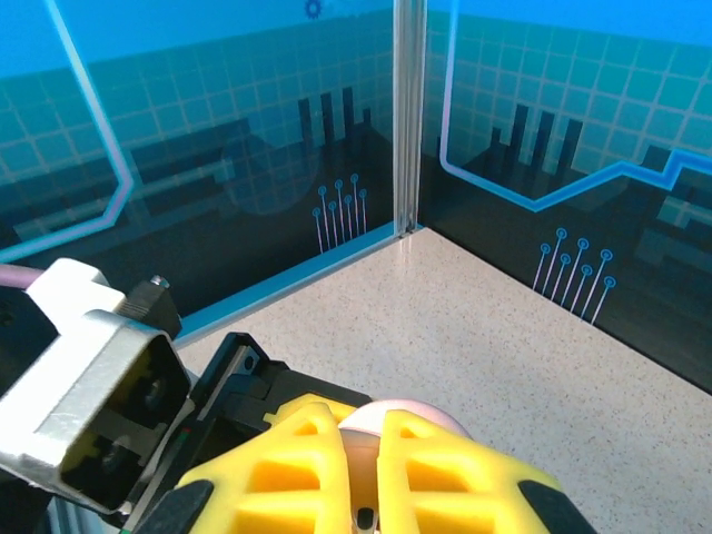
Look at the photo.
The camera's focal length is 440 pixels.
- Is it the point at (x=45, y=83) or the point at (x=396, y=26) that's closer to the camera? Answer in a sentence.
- The nearer to the camera, of the point at (x=45, y=83) and the point at (x=396, y=26), is the point at (x=45, y=83).
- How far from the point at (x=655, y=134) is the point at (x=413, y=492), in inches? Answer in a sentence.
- As the crow flies, the point at (x=413, y=492) to the point at (x=655, y=134) is 24.2 inches.
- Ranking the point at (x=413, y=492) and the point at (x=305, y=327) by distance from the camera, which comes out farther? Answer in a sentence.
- Comparing the point at (x=305, y=327) and the point at (x=413, y=492), the more distant object is the point at (x=305, y=327).
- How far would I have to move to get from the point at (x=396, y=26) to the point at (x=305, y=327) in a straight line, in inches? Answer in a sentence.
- The real-world distance between the point at (x=396, y=26) and the point at (x=305, y=327) is approximately 20.7 inches.
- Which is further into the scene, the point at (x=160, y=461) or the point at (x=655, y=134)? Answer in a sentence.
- In terms of distance to the camera, between the point at (x=160, y=461) and the point at (x=655, y=134) the larger belongs to the point at (x=655, y=134).
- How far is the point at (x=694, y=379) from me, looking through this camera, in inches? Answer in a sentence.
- The image puts the point at (x=694, y=379) at a depth of 23.4 inches.
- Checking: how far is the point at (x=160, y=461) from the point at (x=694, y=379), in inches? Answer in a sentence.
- The point at (x=694, y=379) lies at a distance from the point at (x=160, y=461) of about 27.6 inches.
